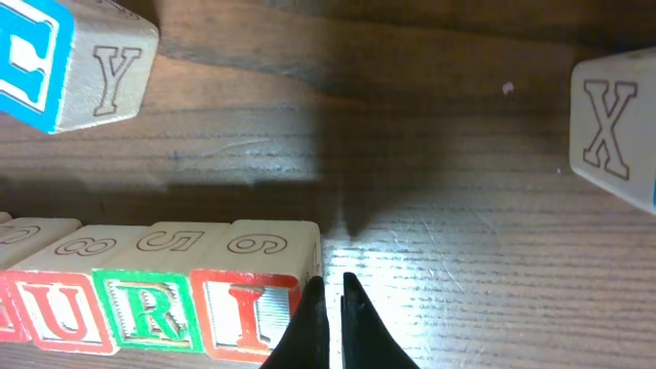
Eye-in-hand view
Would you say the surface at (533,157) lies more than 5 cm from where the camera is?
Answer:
Yes
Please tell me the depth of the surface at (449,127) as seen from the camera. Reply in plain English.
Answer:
The surface at (449,127) sits about 9.4 cm away.
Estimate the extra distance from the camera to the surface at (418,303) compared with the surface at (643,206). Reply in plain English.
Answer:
About 4.7 cm.
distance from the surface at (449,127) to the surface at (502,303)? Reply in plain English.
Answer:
6.3 cm
